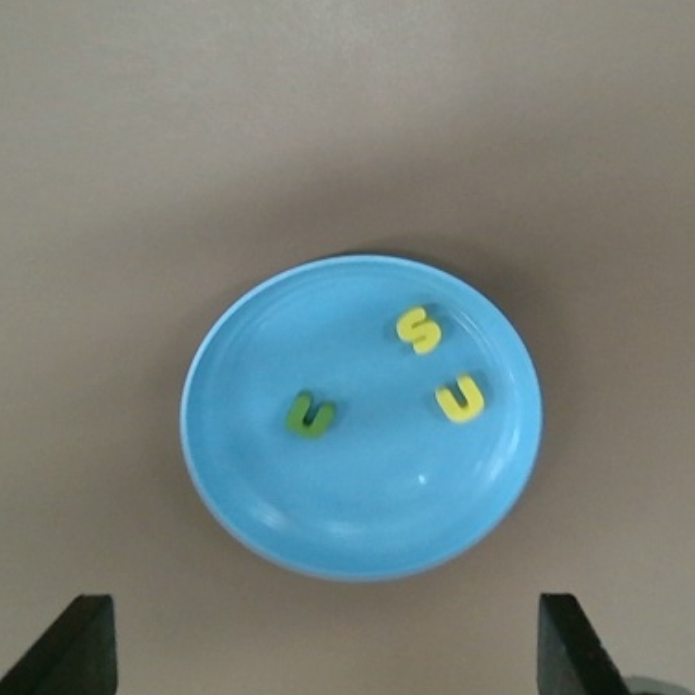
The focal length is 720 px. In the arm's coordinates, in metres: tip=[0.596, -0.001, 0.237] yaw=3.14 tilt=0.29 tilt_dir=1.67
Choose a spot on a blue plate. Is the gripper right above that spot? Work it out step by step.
Blue plate: pixel (354, 479)
Where the gripper would land: (340, 293)
Offset right in the image ≈ 0.005 m
Offset up in the image ≈ -0.114 m
Image right, in the arm's axes = (cos(yaw), sin(yaw)) = (cos(3.14), sin(3.14)) = (-1.000, 0.002)
Image up, in the arm's axes = (-sin(yaw), cos(yaw)) = (-0.002, -1.000)
Move = offset right × image right + offset up × image up = 0.005 × (-1.000, 0.002) + (-0.114) × (-0.002, -1.000) = (-0.005, 0.114) m
Target = tip + move = (0.596, -0.001) + (-0.005, 0.114) = (0.591, 0.113) m
Distance to move = √((-0.005)² + 0.114²) = 0.114 m
Lined up (within 0.02 m)? 0.114 ≥ 0.02, so no
